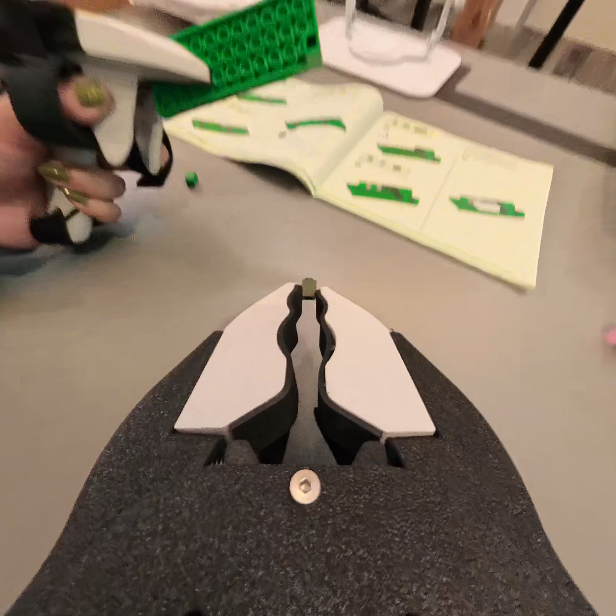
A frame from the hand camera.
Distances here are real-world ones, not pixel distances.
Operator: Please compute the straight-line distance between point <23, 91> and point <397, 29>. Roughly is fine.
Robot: around 0.57 m
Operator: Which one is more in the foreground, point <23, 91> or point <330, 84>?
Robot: point <23, 91>
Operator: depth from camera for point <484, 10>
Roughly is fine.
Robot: around 1.60 m
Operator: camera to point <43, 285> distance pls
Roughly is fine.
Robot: around 0.19 m
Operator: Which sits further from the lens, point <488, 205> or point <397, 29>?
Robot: point <397, 29>
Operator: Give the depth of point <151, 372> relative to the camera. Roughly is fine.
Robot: around 0.16 m
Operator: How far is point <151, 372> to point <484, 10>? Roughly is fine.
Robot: around 2.65 m
